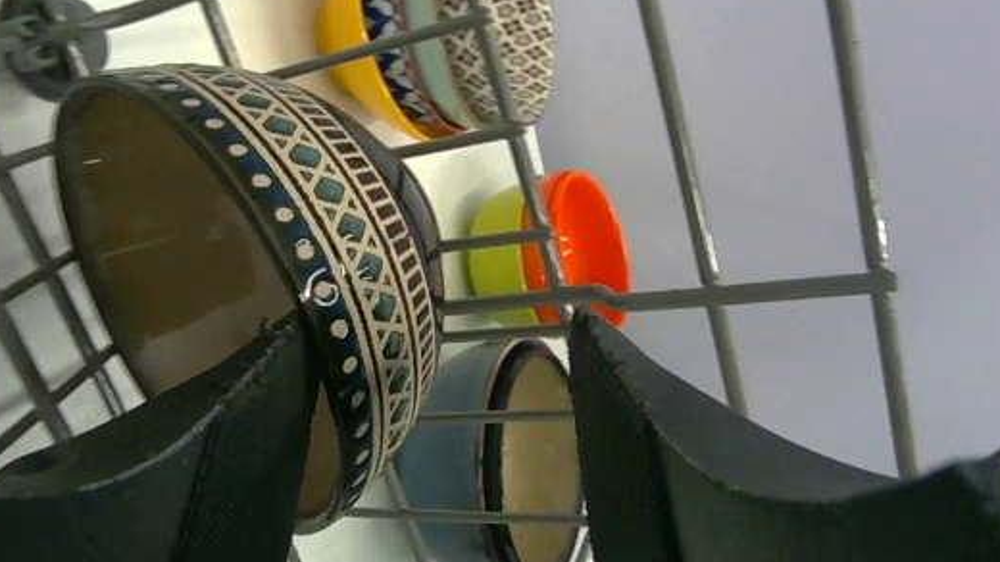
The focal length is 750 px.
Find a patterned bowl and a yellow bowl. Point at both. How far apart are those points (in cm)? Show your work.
Patterned bowl: pixel (277, 231), depth ≈ 13.9 cm
Yellow bowl: pixel (495, 270), depth ≈ 49.5 cm
Gap across the image ≈ 5.5 cm
Depth gap = 49.5 - 13.9 = 35.6 cm
Total distance = √(gap across the image² + depth gap²) = √(5.5² + 35.6²) = 36.0 cm
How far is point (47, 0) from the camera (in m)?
0.22
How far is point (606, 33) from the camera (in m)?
0.67
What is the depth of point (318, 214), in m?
0.14
